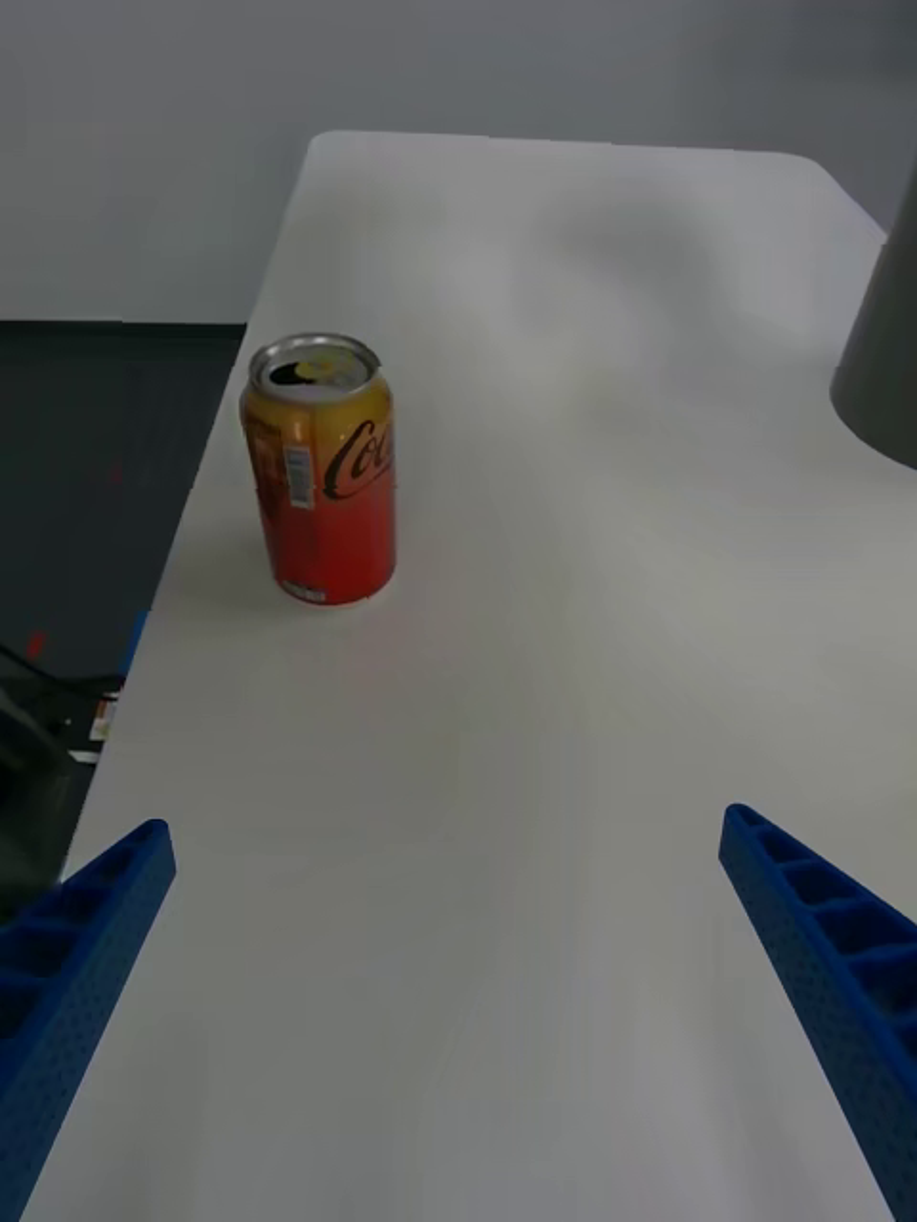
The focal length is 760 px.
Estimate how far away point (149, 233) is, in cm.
175.3
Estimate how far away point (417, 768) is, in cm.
32.6
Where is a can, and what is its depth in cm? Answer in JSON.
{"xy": [319, 440], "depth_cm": 30.3}
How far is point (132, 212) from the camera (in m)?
1.71
